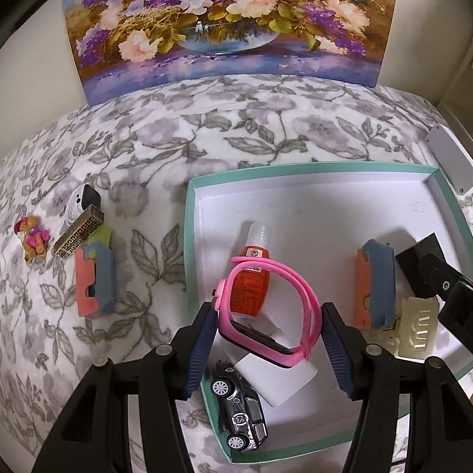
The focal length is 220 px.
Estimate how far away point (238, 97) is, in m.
0.271
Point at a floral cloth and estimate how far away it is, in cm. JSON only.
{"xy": [138, 146], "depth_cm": 23.2}
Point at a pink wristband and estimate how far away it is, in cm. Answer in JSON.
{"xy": [310, 306], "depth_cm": 11.5}
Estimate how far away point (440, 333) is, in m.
0.164
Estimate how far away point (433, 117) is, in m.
0.310
